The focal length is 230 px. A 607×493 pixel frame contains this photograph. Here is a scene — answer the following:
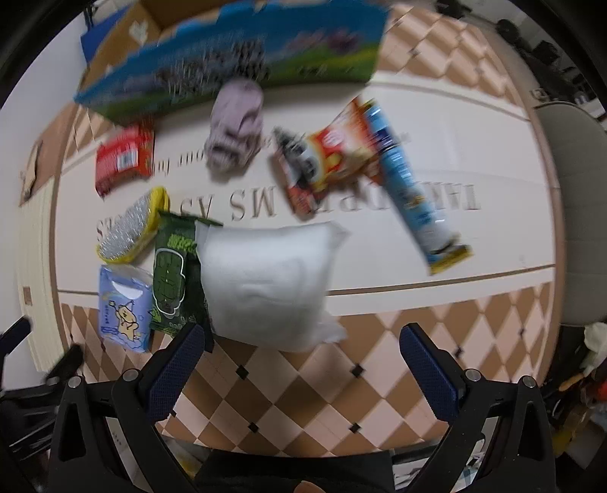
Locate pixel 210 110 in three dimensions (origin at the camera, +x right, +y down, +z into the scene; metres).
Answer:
(-0.106, -0.163, 0.208)

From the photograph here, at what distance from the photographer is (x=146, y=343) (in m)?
0.210

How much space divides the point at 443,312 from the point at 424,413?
0.126 metres

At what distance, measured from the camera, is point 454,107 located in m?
0.196

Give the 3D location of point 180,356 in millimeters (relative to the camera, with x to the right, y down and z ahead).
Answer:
(-53, 42, 82)

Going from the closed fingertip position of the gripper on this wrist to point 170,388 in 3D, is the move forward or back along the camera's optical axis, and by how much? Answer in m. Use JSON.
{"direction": "back", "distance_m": 0.060}

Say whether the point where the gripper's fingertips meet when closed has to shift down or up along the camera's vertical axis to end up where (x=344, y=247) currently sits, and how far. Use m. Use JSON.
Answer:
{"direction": "up", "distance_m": 0.045}

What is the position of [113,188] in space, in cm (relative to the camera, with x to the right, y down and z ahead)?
(-24.8, -8.8, 21.6)

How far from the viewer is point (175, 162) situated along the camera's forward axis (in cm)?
21.1

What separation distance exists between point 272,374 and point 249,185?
0.182 metres

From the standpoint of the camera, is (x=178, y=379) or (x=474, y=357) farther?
(x=474, y=357)

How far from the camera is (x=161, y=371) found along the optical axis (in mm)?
67

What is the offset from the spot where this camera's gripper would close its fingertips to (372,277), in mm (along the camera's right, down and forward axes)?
(58, -18, 72)

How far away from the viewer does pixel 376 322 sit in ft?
0.659

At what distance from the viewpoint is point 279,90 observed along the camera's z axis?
8.07 inches

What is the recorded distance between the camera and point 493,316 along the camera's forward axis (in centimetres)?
19.3

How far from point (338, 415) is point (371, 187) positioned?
0.756ft

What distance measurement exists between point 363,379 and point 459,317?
117 millimetres

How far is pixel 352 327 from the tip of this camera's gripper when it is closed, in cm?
8.8

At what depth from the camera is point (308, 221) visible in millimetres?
205

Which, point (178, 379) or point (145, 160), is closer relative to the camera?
point (178, 379)

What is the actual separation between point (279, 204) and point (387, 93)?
0.576 feet

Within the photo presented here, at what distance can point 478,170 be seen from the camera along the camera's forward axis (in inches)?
7.66

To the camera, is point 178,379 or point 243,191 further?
point 243,191

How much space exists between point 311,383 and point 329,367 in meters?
0.025
